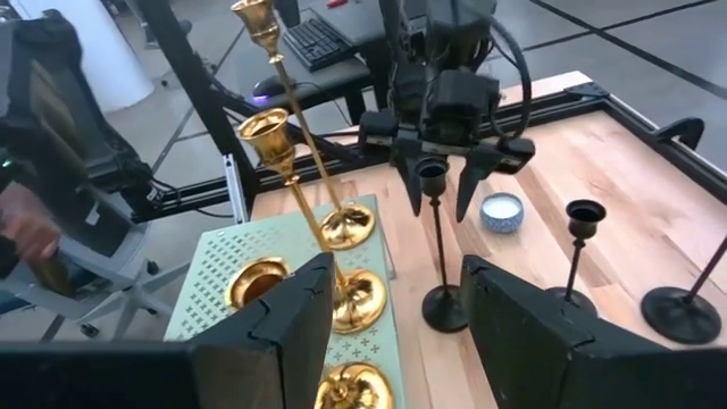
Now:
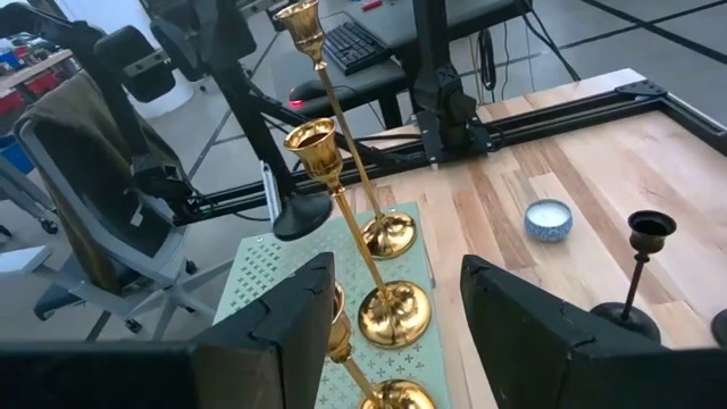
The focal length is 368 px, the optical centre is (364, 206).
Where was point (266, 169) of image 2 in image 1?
[229, 165]
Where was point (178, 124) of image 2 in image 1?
[138, 120]
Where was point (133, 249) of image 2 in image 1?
[89, 249]
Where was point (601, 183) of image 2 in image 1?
[550, 177]
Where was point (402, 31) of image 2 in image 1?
[367, 29]
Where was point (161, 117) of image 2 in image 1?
[119, 112]
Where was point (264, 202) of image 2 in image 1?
[226, 198]
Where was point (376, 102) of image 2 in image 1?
[342, 100]
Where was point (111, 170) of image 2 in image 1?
[63, 167]
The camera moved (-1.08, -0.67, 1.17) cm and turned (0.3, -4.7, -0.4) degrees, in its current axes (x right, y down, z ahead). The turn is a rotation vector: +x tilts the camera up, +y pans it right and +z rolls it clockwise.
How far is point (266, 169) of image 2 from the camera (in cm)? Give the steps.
In image 1: (229, 165)
Lens distortion: small
Corrected for the turn = (229, 165) rotated by (-0.3, 4.7, 0.4) degrees = (263, 167)
Disparity in x = 263 - 266 = -3 px, too small to triangulate
Estimated depth ≈ 72.8 cm
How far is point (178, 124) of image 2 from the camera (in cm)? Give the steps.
In image 1: (138, 120)
Lens distortion: small
Corrected for the turn = (138, 120) rotated by (-0.3, 4.7, 0.4) degrees = (178, 124)
Disparity in x = 178 - 178 = 0 px, too small to triangulate
Estimated depth ≈ 403.8 cm
